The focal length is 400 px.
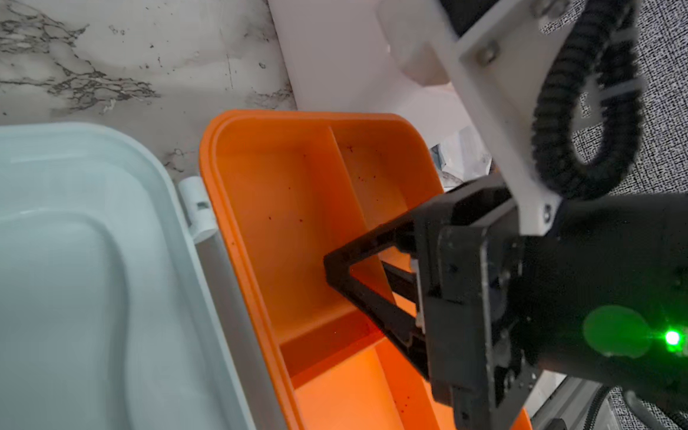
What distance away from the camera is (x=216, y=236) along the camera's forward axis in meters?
0.139

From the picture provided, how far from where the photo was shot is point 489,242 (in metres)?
0.101

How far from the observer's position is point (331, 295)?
0.189 metres

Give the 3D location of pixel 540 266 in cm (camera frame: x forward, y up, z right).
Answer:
(11.8, -1.5, 5.7)

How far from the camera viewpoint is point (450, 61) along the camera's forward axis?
0.396 ft

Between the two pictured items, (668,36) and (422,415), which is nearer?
(422,415)

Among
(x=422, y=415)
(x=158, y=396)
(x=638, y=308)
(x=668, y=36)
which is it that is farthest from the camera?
(x=668, y=36)

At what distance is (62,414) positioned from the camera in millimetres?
116

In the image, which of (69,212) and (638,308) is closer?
(638,308)

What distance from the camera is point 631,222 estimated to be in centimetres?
10.6

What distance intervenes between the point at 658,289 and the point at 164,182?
14.6cm

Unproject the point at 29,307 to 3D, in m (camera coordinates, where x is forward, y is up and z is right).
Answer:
(0.119, -0.028, -0.101)

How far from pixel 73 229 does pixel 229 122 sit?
2.55 inches

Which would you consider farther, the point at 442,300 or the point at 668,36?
the point at 668,36

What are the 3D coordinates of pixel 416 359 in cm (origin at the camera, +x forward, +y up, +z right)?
(13.7, -4.8, 2.6)

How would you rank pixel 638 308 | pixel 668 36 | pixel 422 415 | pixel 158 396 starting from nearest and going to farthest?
pixel 638 308 → pixel 158 396 → pixel 422 415 → pixel 668 36

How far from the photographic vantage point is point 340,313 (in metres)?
0.188

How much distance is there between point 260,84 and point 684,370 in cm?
33.6

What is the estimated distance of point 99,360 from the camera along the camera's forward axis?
4.94 inches

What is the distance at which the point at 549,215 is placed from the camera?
0.111 meters
